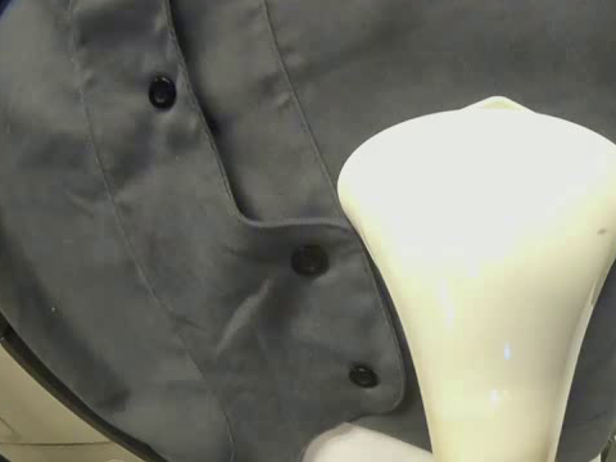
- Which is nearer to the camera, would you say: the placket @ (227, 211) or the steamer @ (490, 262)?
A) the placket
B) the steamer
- B)
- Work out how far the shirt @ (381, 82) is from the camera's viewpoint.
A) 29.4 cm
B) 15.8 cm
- B)
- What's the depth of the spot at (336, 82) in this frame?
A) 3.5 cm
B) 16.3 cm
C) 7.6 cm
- B)
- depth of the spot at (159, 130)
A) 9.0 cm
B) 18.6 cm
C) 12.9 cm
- B)
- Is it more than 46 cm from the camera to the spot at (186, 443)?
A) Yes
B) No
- B)
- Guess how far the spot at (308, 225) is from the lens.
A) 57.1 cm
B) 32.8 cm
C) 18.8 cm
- C)
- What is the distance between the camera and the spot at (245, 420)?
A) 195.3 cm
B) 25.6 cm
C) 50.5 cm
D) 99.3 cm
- B)
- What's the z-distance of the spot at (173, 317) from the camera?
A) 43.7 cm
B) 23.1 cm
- B)
